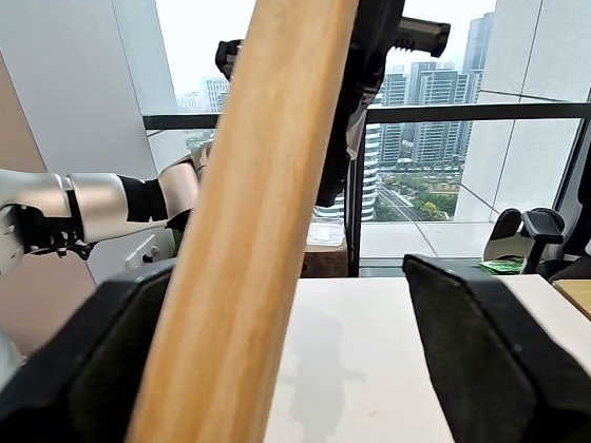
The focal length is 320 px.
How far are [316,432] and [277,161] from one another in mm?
410

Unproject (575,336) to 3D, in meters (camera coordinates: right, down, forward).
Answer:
(0.448, 0.185, 0.490)

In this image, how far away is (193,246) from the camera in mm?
62

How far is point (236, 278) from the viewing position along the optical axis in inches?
2.36

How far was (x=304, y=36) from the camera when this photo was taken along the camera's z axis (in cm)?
7.2

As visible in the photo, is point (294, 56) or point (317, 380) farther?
point (317, 380)

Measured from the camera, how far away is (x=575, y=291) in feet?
1.981

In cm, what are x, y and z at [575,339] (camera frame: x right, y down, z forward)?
(44.4, 18.6, 48.6)

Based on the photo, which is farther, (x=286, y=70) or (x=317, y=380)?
(x=317, y=380)

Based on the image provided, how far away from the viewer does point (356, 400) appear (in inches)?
16.15

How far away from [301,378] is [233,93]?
0.453 m

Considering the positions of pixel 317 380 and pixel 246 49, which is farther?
pixel 317 380

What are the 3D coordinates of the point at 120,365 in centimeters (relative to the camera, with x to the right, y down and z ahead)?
(-3.3, 2.7, 5.9)

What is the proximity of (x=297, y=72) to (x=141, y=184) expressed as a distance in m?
0.327

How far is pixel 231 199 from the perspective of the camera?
0.064 metres

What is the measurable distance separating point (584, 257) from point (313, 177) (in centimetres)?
130.7

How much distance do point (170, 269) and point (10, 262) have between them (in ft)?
0.940

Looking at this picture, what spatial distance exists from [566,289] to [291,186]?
77.1 cm

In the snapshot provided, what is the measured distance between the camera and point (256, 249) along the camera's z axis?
2.45 inches

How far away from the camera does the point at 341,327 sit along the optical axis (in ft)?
1.749

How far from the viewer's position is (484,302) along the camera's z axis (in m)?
0.061
